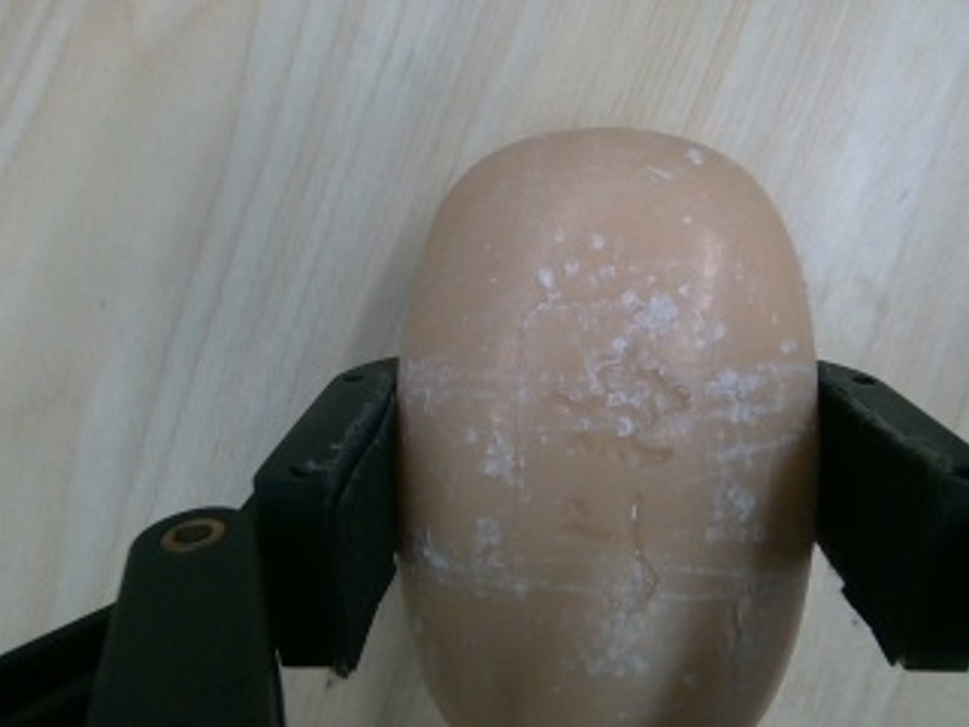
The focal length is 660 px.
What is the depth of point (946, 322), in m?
0.12
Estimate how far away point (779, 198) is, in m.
0.12
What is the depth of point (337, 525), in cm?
6.7
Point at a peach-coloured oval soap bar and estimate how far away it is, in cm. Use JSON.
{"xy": [610, 380], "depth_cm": 7.4}
